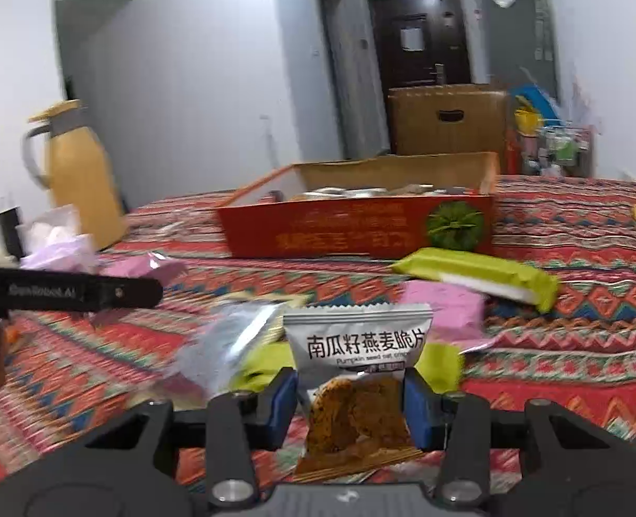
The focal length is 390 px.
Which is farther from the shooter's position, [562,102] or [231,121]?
[231,121]

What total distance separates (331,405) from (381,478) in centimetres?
7.8

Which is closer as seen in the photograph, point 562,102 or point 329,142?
point 562,102

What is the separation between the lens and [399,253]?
15.65 inches

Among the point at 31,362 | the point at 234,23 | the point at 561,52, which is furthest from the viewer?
the point at 234,23

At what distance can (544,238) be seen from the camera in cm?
38.4

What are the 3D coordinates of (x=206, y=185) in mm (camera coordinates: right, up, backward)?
(-1036, 677, -3466)

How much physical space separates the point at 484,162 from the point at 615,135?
48.50 inches

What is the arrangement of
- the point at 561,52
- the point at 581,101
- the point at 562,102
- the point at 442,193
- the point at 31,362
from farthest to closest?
the point at 562,102 → the point at 561,52 → the point at 581,101 → the point at 442,193 → the point at 31,362

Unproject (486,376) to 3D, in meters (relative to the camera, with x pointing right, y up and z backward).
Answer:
(0.108, -0.076, -0.226)

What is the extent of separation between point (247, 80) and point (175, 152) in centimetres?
105.7

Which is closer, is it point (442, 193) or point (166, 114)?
point (442, 193)

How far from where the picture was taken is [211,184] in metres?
3.431

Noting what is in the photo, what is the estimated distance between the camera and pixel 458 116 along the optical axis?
3.815 feet

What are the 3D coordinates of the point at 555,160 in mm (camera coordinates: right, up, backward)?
(1197, 524, -1682)

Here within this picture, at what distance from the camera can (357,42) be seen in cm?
404.6

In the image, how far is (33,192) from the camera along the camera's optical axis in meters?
2.220

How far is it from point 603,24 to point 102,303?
1.887 meters

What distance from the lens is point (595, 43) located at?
1256mm

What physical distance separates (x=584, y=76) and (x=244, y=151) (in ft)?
8.453

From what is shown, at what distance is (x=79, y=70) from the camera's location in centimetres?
349.2

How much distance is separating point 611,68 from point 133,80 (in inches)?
151.05

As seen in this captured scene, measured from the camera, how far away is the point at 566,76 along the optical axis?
1973 mm
